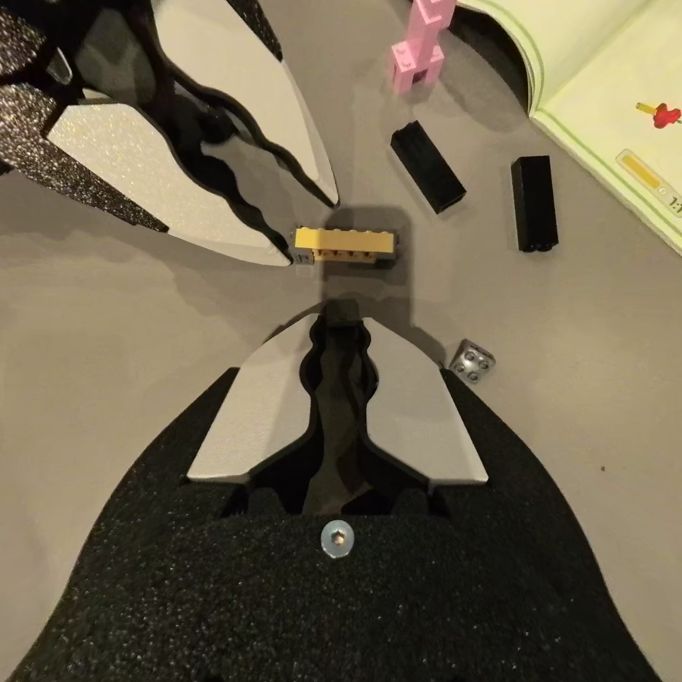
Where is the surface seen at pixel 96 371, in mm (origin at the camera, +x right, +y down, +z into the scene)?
(-131, 16, 153)

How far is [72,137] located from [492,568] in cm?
16.1

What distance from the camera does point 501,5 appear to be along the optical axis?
14.2cm

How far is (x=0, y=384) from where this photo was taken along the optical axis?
15.3 cm

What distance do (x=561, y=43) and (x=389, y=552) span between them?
9.24 inches

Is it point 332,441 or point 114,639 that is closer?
point 114,639

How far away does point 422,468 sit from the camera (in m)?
0.065

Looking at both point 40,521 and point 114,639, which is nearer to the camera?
point 114,639

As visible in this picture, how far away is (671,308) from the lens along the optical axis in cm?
15.2

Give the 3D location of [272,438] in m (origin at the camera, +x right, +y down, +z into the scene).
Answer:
(-0.017, 0.024, 0.071)

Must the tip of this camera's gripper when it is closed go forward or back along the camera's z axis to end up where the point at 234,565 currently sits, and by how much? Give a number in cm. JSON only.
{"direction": "back", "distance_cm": 9.7}

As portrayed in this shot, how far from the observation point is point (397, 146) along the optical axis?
156 millimetres

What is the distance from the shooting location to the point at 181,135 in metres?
0.163

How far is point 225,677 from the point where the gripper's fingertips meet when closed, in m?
0.120

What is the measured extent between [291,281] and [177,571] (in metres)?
0.131

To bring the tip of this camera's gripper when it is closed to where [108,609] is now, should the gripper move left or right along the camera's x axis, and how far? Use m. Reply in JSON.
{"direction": "left", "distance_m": 0.034}

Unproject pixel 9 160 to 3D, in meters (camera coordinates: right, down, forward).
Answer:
(-0.106, -0.058, 0.092)

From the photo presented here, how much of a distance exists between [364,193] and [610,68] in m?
0.154

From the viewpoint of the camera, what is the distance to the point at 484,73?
16.5 cm

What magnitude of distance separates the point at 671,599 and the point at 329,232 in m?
0.246

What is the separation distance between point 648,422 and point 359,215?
7.32 inches

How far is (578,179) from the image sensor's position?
159mm

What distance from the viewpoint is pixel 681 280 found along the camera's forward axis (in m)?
0.154

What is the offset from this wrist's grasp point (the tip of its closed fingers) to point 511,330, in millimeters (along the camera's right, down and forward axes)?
(91, 4, 9)

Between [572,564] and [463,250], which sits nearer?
[572,564]
